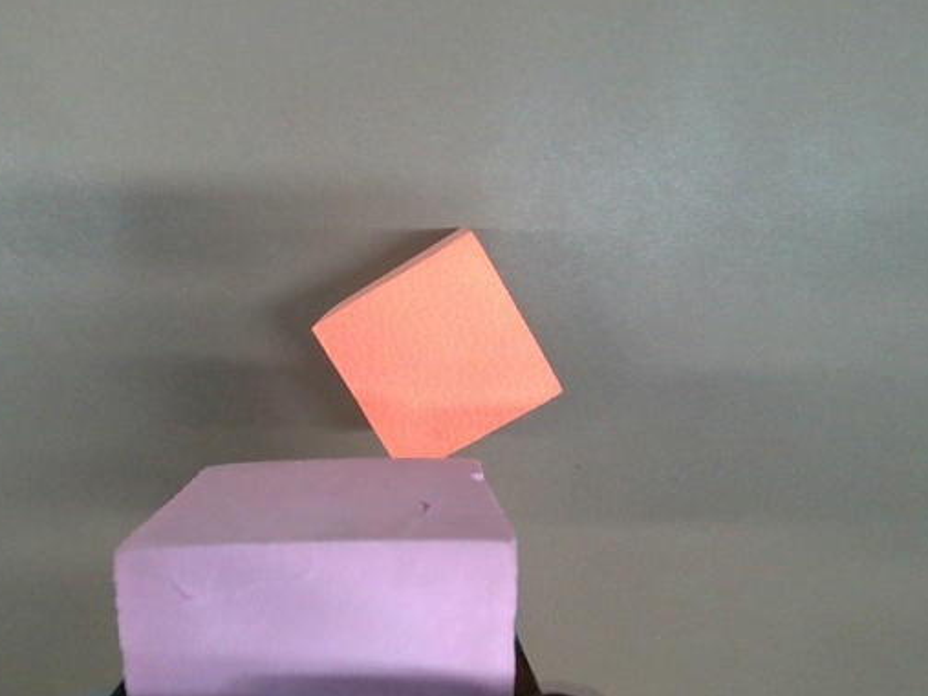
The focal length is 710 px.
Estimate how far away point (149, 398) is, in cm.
30.0
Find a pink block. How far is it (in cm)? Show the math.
Pixel: (315, 609)
Edge pixels: (121, 637), (513, 637)
Span in the image = 513 - 121 = 392 px
True span ≈ 6.2 cm
Distance = focal length × true span / span in the image = 710 × 6.2 / 392 = 11.2 cm
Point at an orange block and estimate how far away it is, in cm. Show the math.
Pixel: (438, 356)
Edge pixels: (388, 274), (484, 434)
Span in the image = √((484 - 388)² + (434 - 274)²) = 187 px
True span ≈ 6.0 cm
Distance = focal length × true span / span in the image = 710 × 6.0 / 187 = 22.8 cm
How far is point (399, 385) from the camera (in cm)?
22.9
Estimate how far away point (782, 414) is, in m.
0.29
